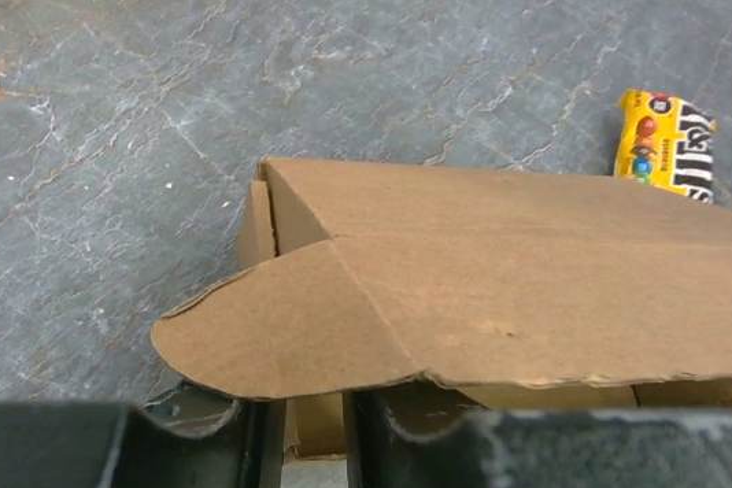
(1) left shift needed to align gripper with the paper box @ (533, 281)? Reply YES or NO.
Solution: NO
